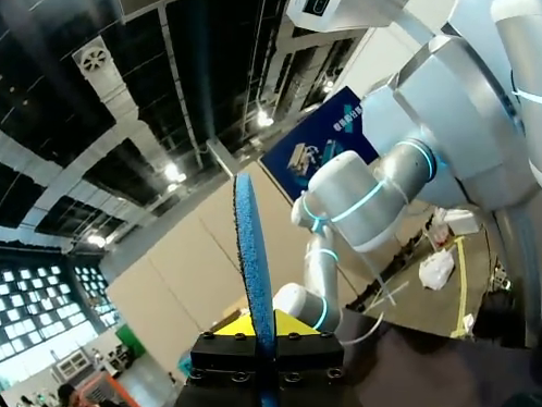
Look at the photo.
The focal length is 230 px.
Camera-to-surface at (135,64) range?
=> 3.39 m
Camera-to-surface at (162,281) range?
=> 2.17 m
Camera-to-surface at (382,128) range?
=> 0.54 m
